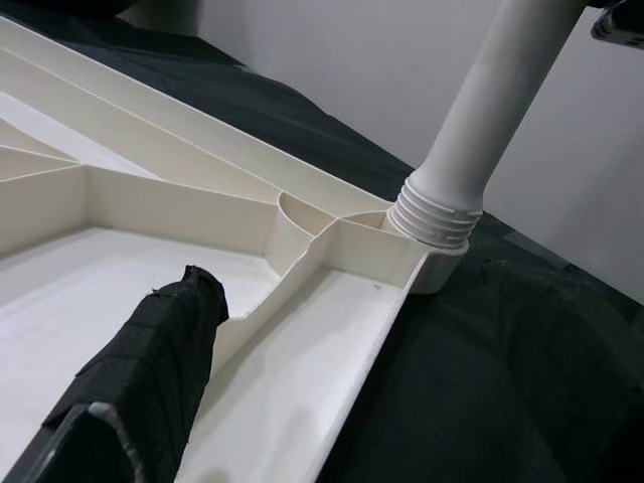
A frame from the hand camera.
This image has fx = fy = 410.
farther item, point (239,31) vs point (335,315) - Point (239,31)
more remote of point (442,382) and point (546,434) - Point (442,382)
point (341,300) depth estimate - 23.5 cm
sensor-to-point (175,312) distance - 7.6 cm
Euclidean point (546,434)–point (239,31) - 93.3 cm
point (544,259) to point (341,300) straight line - 31.1 cm
